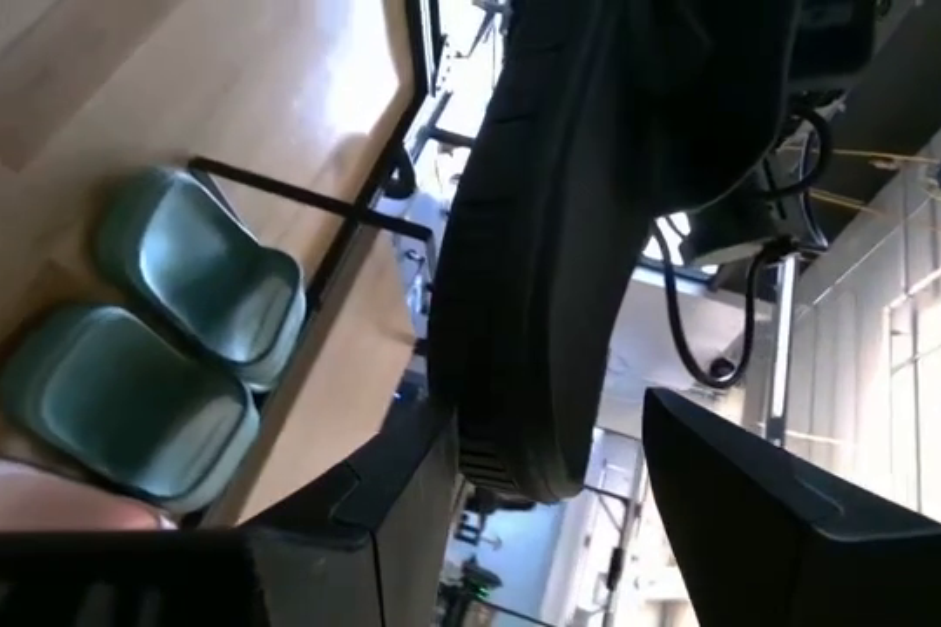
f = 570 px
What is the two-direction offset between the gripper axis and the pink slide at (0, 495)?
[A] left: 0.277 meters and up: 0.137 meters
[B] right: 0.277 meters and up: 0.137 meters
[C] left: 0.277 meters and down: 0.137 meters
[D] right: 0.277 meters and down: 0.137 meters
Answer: [C]
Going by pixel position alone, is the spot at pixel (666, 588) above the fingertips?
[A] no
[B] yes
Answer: [A]
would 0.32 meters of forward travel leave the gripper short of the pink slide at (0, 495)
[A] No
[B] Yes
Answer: [A]
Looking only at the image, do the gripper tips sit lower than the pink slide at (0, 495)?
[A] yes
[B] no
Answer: [B]
